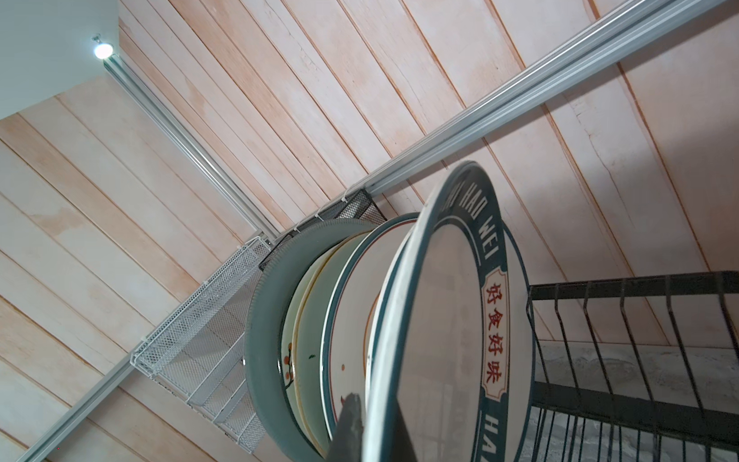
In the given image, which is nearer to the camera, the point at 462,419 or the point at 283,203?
the point at 462,419

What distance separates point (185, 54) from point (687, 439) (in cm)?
91.9

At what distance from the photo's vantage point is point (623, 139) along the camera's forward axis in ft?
1.01

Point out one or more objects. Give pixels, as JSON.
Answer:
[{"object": "teal lettered band", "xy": [480, 262]}]

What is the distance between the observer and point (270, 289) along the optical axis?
0.26 metres

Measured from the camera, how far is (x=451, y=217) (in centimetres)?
13.0

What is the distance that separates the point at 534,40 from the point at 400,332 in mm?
341

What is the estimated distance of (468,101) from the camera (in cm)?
37.0

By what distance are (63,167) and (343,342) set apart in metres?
0.82

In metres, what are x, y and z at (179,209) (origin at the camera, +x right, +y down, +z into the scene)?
(-0.477, -0.049, 0.754)

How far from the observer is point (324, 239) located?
0.954 ft

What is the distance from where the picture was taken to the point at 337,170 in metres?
0.58

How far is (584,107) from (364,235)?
258mm

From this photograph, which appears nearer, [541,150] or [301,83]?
[541,150]

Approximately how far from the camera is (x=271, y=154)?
0.66m

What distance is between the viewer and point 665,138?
0.950 ft

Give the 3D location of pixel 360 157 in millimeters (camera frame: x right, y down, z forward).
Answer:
(-16, -119, 527)
